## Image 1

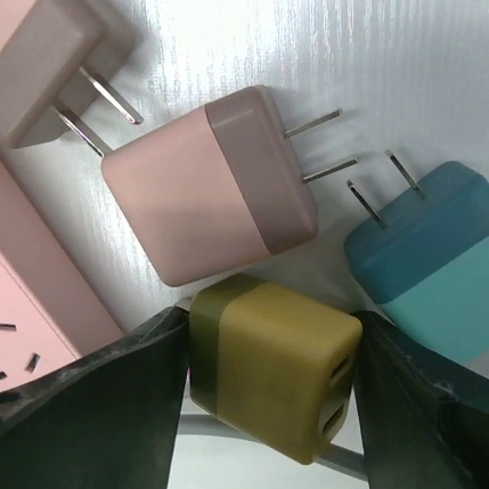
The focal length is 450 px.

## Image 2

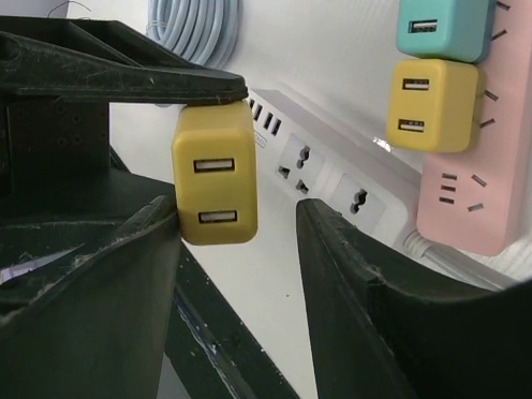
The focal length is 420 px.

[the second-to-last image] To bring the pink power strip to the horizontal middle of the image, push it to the right.
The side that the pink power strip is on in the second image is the right.
